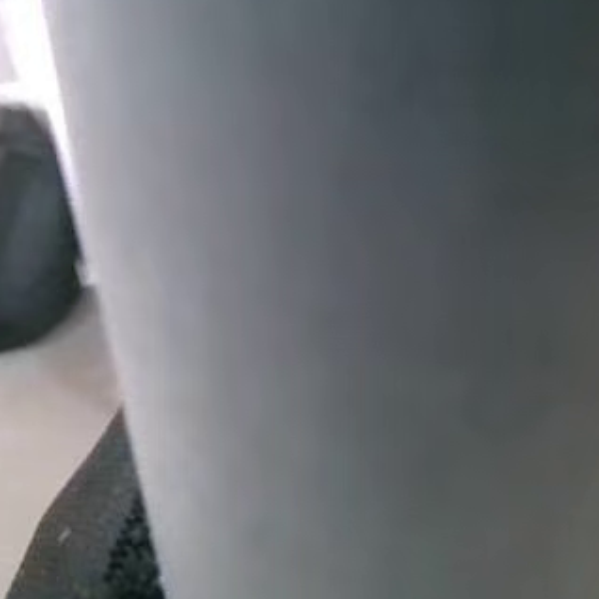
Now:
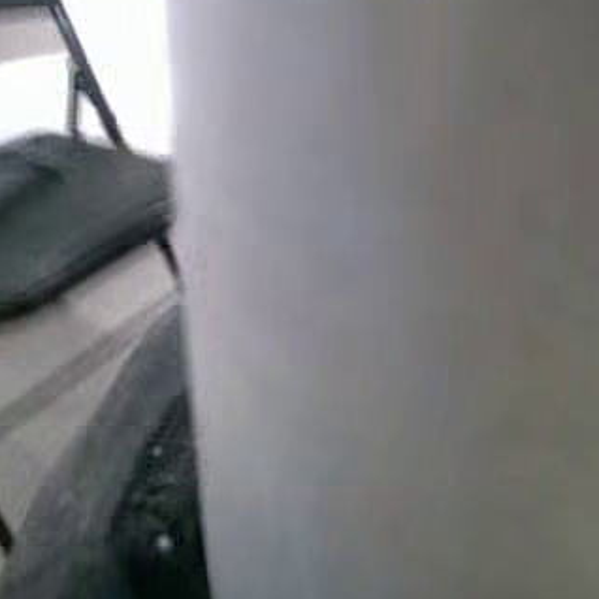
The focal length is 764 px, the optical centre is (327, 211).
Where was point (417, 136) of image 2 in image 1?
out of view
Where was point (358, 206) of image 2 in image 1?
[95, 14]
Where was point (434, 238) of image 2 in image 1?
[144, 49]
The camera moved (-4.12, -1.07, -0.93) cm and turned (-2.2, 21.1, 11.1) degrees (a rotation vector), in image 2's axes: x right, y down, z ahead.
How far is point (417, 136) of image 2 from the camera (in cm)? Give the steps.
Same point in image 1: out of view, so can't triangulate
Depth by eye ≈ 5.2 cm
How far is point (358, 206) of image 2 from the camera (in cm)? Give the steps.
Same point in image 1: (95, 14)
Lens distortion: small
Corrected for the turn = (95, 14) rotated by (2.2, -21.1, -11.1) degrees = (-323, 25)
Shift in x = -323 - 358 = -681 px
Pixels from centre = -323 - 327 = -650 px
Depth = (focal length · move right - pixels from centre · move ahead) / shift = (764 · (-4.12) - (-650) · (-0.93)) / (-681) = (-3147.68 - 604.5) / (-681) = -3752.18 / (-681) = 5.5 cm
